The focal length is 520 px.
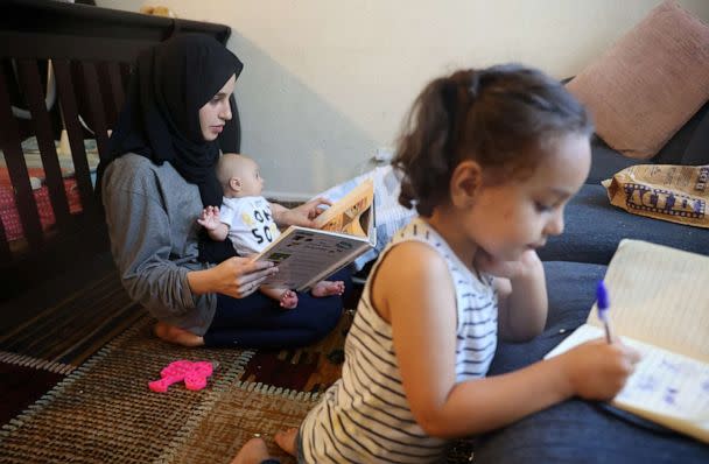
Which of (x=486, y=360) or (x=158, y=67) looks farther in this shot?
(x=158, y=67)

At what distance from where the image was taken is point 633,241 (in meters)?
0.83

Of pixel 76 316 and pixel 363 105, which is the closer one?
pixel 76 316

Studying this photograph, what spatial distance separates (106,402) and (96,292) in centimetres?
67

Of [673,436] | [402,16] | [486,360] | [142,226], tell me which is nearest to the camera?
[673,436]

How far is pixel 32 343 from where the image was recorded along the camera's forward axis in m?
1.46

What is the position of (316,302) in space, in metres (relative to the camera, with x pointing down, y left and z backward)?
(0.20, 0.11, -1.47)

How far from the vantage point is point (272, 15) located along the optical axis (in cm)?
241

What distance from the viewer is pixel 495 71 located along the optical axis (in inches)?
24.8

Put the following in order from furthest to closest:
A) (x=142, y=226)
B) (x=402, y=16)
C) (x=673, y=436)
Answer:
(x=402, y=16) → (x=142, y=226) → (x=673, y=436)

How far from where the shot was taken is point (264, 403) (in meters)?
1.21

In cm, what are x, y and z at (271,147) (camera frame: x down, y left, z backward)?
(-43, 42, -264)

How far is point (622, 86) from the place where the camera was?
1816 millimetres

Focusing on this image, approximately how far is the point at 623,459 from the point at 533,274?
30 centimetres

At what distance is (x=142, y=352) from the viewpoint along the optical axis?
4.65 feet

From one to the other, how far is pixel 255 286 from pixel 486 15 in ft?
5.21

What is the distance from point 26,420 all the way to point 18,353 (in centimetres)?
31

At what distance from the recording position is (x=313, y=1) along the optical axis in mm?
2332

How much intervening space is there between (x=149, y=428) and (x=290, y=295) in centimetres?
48

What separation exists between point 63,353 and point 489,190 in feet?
4.27

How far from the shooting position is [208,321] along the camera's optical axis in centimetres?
139

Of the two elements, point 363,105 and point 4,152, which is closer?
point 4,152

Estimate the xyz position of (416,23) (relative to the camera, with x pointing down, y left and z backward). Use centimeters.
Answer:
(-90, -27, -224)
